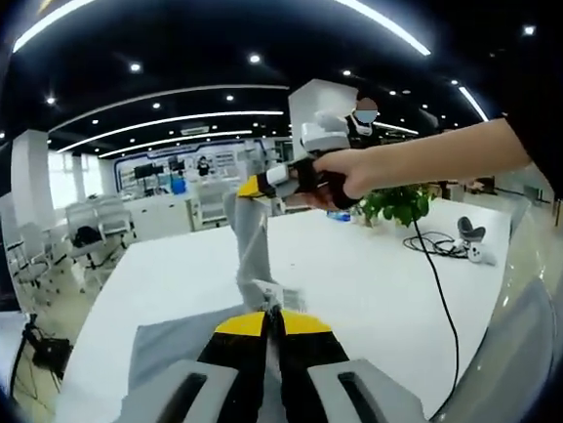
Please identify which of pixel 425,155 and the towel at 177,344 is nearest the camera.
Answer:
Pixel 425,155 is closest.
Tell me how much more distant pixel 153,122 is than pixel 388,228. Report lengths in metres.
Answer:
Estimated 3.301 metres.
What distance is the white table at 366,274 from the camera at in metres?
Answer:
Its depth is about 0.571 metres.
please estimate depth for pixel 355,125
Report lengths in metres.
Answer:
Depth: 1.752 metres.
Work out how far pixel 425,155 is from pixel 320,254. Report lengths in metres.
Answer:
About 0.595 metres, straight-line.
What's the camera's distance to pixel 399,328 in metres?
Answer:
0.333 metres, roughly.
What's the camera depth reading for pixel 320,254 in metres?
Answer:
I'd say 0.738 metres.
